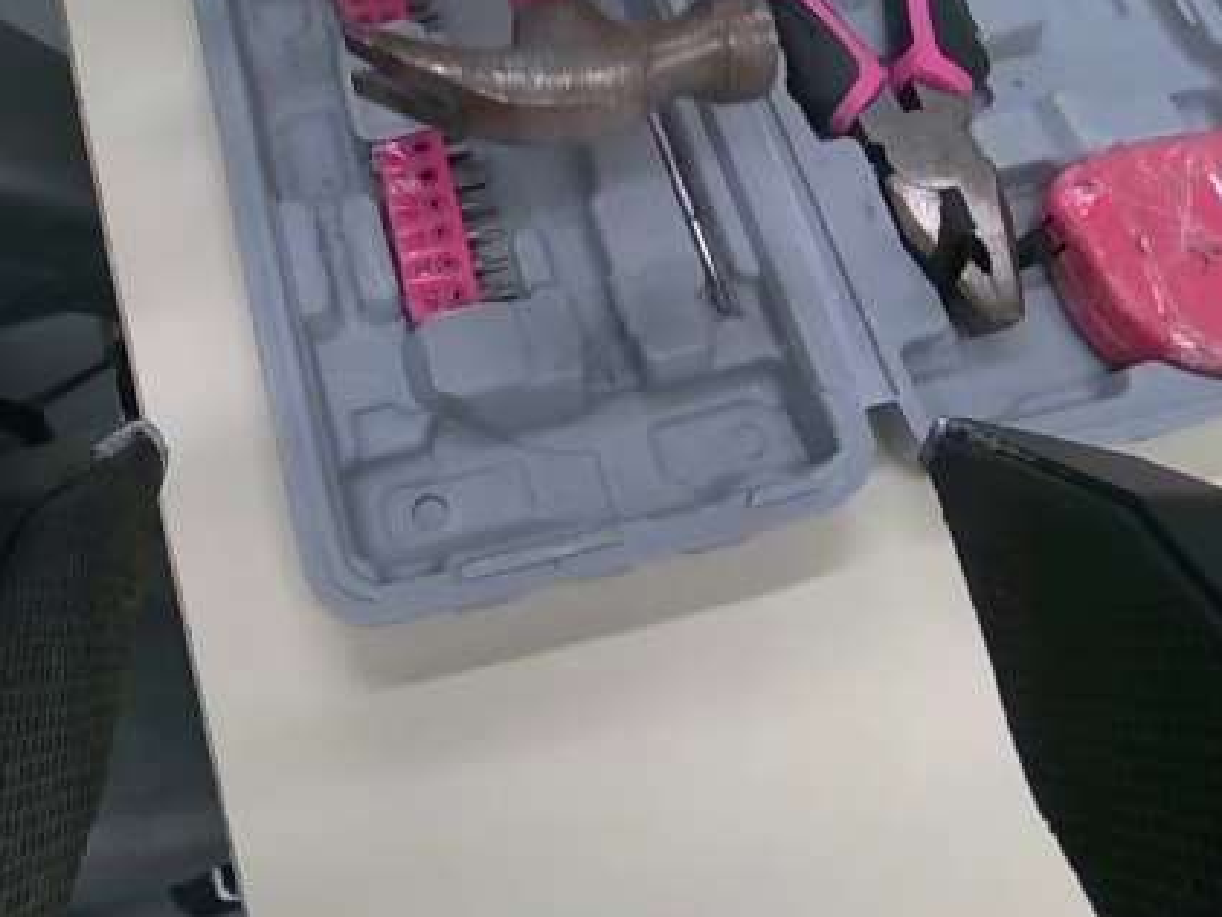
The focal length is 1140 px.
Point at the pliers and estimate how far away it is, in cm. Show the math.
Pixel: (909, 111)
Edge pixels: (796, 100), (974, 22)
Apparent span = √((974 − 796)² + (100 − 22)²) = 194 px
Actual span ≈ 4.9 cm
Distance from the camera = focal length × actual span / apparent span = 1140 × 4.9 / 194 = 28.8 cm
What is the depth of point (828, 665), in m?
0.231
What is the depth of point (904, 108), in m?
0.273
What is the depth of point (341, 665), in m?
0.233
